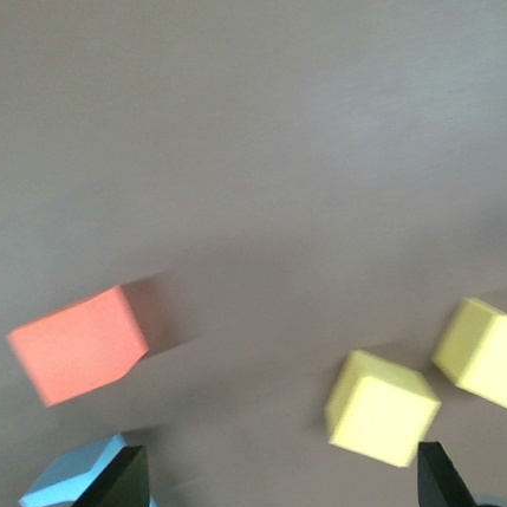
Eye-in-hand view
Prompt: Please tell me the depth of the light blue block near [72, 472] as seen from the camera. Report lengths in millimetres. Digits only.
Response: 364

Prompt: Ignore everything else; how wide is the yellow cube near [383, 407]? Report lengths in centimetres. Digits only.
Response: 8.1

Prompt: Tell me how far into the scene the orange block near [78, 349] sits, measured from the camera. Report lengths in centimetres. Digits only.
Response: 33.1

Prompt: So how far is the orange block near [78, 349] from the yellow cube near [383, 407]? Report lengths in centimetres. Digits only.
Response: 23.0

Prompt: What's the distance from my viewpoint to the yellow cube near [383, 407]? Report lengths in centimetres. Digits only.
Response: 34.8

